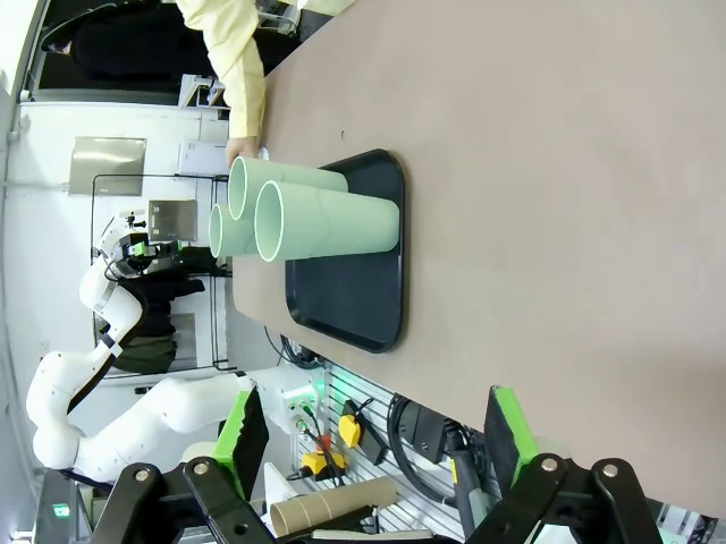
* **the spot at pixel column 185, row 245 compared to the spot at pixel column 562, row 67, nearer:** the spot at pixel column 562, row 67
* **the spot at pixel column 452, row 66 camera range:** 40.7 centimeters
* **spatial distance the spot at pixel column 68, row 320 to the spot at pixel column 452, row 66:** 425.8 centimeters
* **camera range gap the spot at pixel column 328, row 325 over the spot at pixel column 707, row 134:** 45.1 centimeters
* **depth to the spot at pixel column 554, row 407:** 32.7 centimeters
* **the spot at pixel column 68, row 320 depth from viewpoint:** 332.8 centimeters
